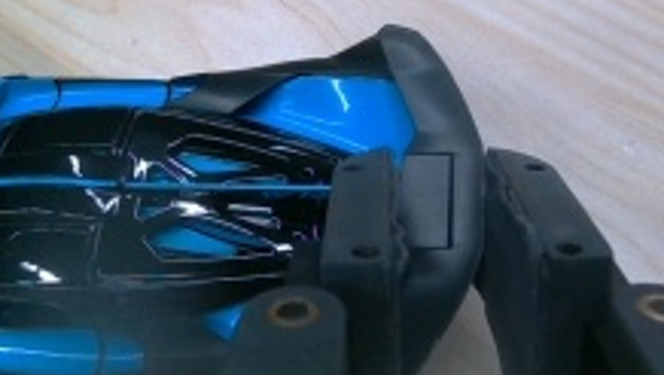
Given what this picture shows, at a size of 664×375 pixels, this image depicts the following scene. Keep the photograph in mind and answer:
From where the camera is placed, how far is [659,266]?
127 millimetres

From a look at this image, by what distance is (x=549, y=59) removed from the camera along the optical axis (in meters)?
0.153

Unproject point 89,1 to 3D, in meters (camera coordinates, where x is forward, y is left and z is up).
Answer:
(0.192, 0.069, 0.053)

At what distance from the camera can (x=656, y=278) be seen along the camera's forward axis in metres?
0.126

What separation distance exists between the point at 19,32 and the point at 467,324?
0.487ft

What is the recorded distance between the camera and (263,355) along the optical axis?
6.5 cm

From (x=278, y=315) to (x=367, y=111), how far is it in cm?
4.1

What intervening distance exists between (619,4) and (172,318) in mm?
128

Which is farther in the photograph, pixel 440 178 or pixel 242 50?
pixel 242 50

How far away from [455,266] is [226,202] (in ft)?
0.114

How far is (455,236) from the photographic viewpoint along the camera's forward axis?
9.0cm

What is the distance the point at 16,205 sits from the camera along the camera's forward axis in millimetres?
104

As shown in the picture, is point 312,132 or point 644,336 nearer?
point 644,336

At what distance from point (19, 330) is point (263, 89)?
0.051 metres

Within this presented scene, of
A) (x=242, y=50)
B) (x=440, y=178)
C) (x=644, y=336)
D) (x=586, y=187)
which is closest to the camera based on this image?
(x=644, y=336)

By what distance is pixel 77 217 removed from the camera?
4.00 inches

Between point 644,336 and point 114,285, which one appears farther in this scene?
point 114,285

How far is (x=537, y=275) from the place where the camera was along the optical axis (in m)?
0.073

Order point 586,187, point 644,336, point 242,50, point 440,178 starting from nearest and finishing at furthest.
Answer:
1. point 644,336
2. point 440,178
3. point 586,187
4. point 242,50

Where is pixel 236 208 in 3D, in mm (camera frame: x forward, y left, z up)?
(99, 14, -3)

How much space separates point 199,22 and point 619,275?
0.137 m

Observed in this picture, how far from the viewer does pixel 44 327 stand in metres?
0.099

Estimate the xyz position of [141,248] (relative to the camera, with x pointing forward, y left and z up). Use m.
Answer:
(0.099, 0.027, -0.009)
